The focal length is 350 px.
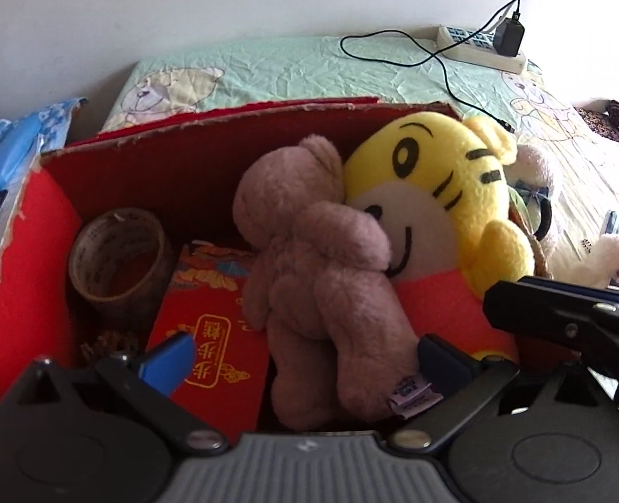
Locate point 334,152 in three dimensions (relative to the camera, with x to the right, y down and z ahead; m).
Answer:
(0.014, -0.055, 0.193)

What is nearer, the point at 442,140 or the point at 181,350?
the point at 181,350

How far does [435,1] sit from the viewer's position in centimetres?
49.2

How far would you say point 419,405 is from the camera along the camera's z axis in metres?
0.127

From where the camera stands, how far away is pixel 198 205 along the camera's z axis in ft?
0.825

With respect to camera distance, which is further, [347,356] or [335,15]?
[335,15]

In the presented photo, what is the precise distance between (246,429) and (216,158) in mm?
169

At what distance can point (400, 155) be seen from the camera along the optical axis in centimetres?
17.0

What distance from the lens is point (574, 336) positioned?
85mm

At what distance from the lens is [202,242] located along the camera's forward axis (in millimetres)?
251

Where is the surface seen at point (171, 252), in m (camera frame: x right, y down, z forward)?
(-0.099, 0.001, 0.241)

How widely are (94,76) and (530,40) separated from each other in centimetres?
89.5

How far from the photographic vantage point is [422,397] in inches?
5.06

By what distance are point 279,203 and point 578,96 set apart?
3.166 ft

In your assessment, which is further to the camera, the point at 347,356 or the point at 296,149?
the point at 296,149

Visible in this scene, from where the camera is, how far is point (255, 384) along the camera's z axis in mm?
195

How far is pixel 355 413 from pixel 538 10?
80.3 centimetres
